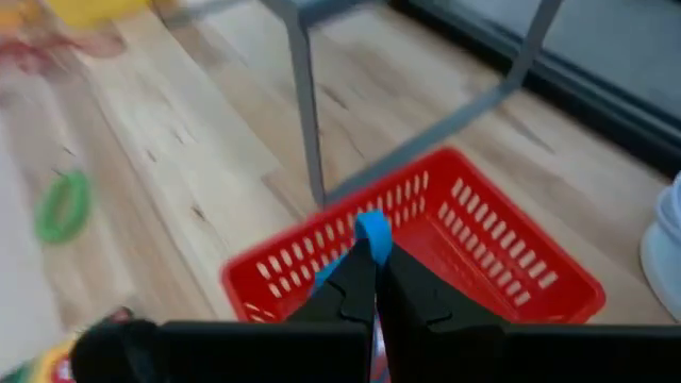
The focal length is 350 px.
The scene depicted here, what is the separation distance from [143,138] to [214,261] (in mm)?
141

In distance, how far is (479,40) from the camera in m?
0.345

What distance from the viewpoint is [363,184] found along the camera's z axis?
0.266 metres

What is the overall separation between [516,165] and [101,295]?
1.029 feet

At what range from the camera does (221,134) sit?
299 mm

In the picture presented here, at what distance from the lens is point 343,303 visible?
0.064 metres

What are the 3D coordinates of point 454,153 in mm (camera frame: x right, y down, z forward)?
(69, -23, 209)

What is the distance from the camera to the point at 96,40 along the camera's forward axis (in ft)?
1.243

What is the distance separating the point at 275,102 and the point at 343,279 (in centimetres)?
27.3

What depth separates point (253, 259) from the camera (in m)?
0.176

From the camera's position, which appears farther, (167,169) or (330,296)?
(167,169)

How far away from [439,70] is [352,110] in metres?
0.104

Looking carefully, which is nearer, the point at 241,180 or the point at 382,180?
the point at 382,180

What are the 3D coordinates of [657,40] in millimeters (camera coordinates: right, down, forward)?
(350, -168, 381)

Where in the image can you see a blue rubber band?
(371, 228)

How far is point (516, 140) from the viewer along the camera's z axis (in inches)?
11.45

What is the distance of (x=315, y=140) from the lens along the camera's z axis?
7.44 inches
